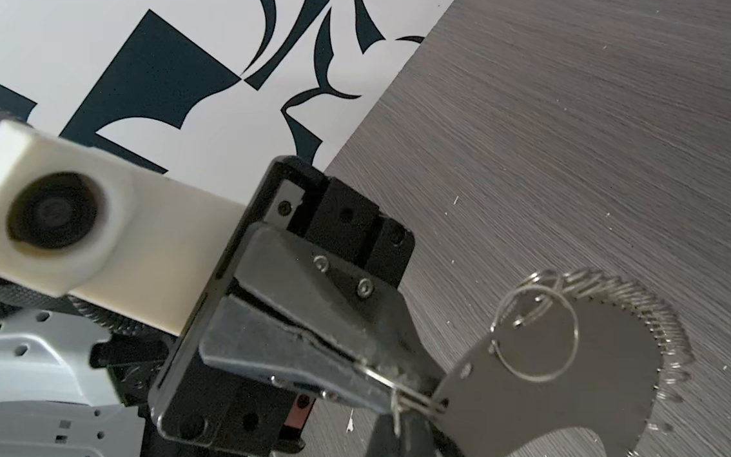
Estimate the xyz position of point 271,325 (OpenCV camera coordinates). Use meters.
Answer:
(-0.027, 0.026, 0.135)

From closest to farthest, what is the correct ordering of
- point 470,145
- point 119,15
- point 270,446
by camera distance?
point 270,446 → point 470,145 → point 119,15

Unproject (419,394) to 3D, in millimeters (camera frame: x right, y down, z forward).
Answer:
(13, 37, 106)

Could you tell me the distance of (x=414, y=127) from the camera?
1.872 ft

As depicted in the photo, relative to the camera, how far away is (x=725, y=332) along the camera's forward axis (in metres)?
0.276

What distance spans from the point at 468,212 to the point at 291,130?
14.03 inches

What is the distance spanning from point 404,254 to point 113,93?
53.8 centimetres

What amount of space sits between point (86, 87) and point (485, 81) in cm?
49.3

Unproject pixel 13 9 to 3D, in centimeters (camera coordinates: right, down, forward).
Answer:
(-38.0, -22.7, 49.0)

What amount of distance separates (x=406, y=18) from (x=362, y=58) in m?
0.095

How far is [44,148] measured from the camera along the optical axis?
112 millimetres

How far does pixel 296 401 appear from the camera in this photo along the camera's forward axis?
0.620ft

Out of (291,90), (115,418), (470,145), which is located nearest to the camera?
(115,418)

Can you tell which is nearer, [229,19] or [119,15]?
[119,15]

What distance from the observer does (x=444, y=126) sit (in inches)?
20.94

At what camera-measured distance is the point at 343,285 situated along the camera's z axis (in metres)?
0.162

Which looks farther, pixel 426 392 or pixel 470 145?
pixel 470 145

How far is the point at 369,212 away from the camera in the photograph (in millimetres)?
186

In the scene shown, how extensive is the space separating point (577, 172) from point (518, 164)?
64mm

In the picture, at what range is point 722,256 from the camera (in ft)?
0.949

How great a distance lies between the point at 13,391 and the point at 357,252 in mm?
256

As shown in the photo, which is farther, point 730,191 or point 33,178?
point 730,191

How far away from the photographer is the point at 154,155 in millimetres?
635
